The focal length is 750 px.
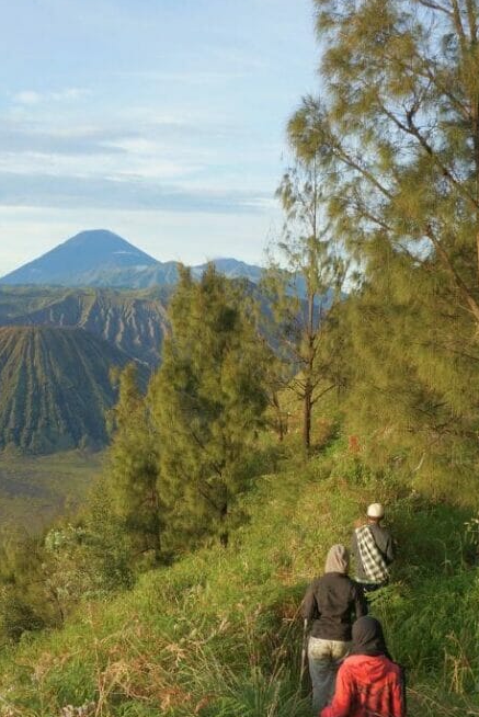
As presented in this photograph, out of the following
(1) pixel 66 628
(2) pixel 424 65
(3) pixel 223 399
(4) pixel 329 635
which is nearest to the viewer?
(4) pixel 329 635

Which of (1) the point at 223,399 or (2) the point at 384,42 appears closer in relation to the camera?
(2) the point at 384,42

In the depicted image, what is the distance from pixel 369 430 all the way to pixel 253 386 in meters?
7.93

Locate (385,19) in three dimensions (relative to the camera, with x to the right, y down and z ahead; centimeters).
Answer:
(127, -297, 690)

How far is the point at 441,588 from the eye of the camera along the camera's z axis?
6933mm

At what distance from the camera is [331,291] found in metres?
14.8

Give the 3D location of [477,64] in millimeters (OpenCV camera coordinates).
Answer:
(1934, -2390, 6420)

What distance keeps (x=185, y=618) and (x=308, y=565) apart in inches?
93.5

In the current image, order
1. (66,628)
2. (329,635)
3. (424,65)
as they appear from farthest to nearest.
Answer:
(66,628) > (424,65) > (329,635)

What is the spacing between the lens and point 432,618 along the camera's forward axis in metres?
6.33

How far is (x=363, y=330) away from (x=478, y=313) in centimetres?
99

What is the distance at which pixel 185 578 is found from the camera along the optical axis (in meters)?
9.62

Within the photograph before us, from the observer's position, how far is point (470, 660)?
5672 millimetres

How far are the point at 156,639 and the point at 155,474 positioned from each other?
13727mm

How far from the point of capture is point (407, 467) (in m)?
7.32

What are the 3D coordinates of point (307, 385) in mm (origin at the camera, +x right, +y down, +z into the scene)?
(1373, 560, 15317)

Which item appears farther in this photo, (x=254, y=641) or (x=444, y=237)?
(x=444, y=237)

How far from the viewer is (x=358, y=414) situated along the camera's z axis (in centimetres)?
701

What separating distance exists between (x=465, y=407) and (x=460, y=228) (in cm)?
162

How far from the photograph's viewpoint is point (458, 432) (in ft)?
21.7

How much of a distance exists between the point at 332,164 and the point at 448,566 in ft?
13.9

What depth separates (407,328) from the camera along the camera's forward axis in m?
6.61

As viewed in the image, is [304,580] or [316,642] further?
[304,580]
